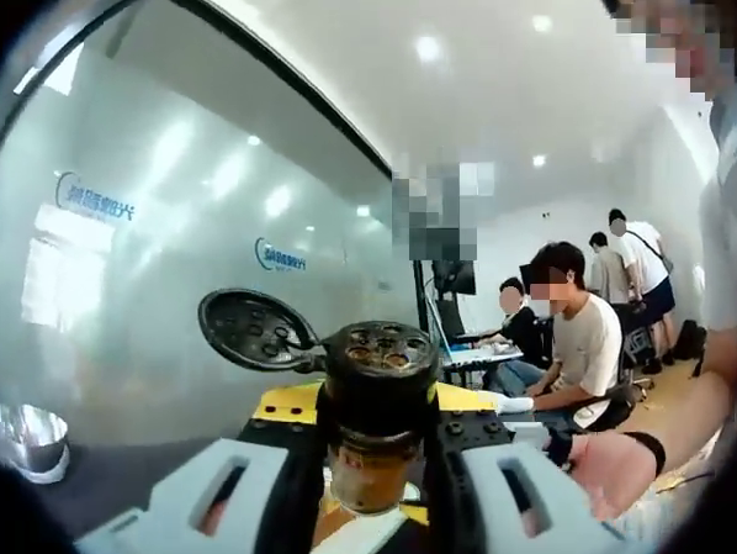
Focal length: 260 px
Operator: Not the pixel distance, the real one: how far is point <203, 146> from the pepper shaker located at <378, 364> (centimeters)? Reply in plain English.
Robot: Straight-line distance, point <203, 146> to the pepper shaker located at <378, 364>: 87.2 cm.
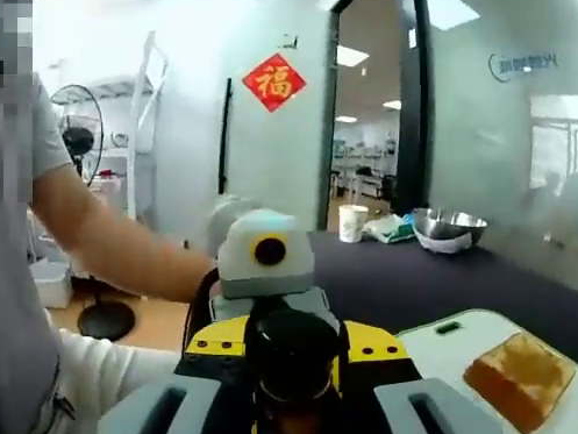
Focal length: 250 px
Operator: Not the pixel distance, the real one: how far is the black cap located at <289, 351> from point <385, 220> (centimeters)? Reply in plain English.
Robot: Straight-line distance, the black cap located at <289, 351> to point <385, 220>: 66.6 cm.
